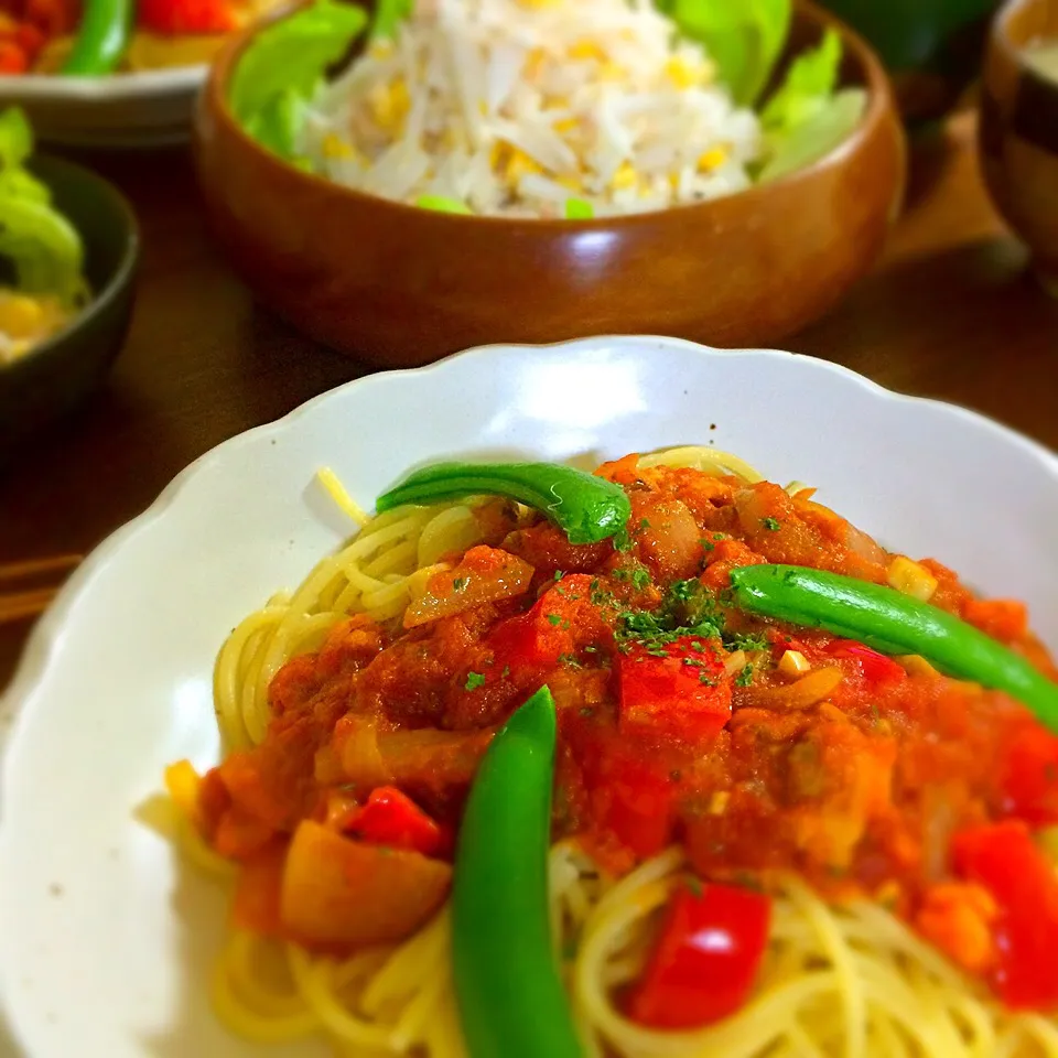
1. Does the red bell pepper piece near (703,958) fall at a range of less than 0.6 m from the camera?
yes
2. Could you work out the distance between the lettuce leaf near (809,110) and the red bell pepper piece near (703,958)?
0.291 m
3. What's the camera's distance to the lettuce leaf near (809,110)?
0.498 m
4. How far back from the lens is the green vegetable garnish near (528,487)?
0.355 m
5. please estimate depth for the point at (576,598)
0.341 m
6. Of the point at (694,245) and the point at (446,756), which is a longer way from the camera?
the point at (694,245)
